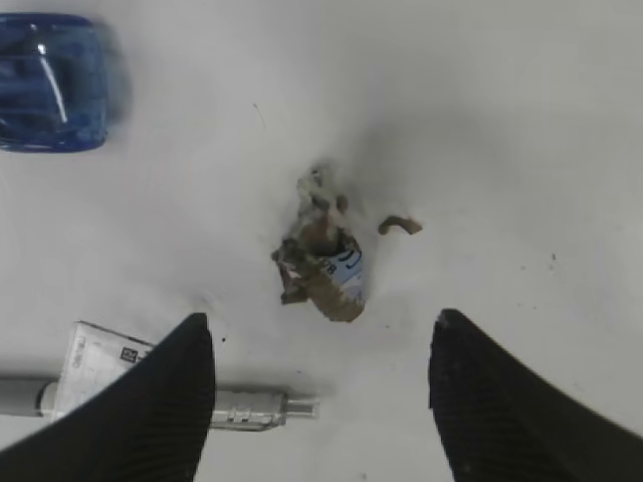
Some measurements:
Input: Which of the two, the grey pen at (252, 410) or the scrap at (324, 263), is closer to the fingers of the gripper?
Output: Should be the scrap.
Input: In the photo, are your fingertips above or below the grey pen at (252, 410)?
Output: The fingertips appear above the grey pen at (252, 410) in the photo.
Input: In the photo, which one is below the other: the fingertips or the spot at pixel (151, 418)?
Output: The spot at pixel (151, 418) appears below the fingertips in the photo.
